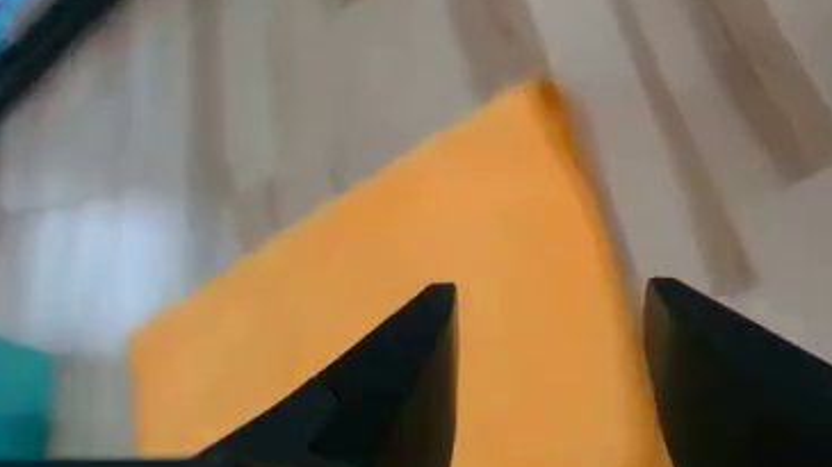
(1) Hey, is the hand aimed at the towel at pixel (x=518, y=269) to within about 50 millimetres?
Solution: no
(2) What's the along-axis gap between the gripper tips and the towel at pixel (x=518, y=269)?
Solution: Looks like 169 millimetres.
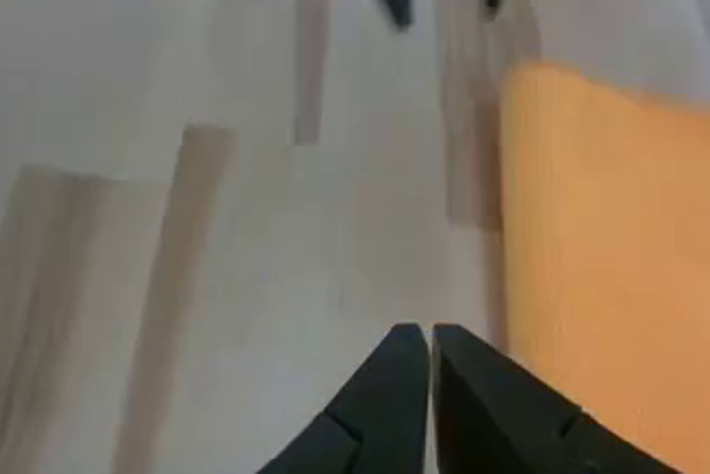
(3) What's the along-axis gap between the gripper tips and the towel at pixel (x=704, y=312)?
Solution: Looks like 107 millimetres.
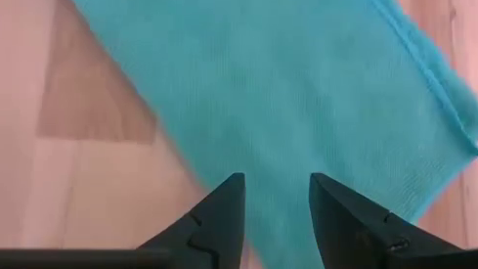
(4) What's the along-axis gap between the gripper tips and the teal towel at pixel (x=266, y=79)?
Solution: Looks like 57 millimetres.
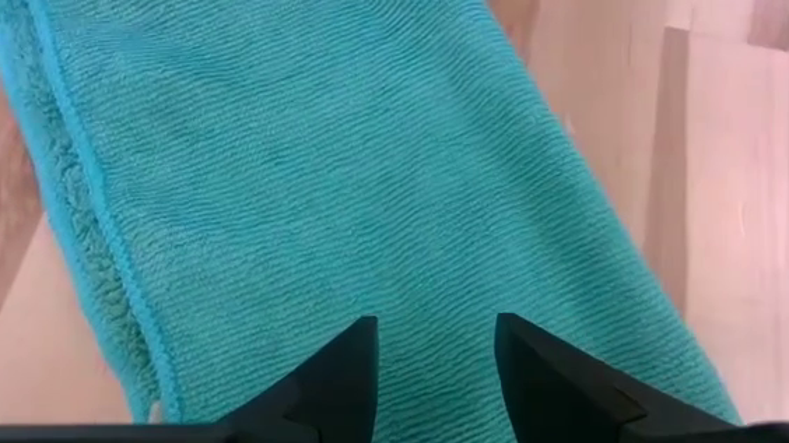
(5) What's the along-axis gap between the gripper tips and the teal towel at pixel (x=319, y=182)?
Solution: Looks like 36 millimetres.
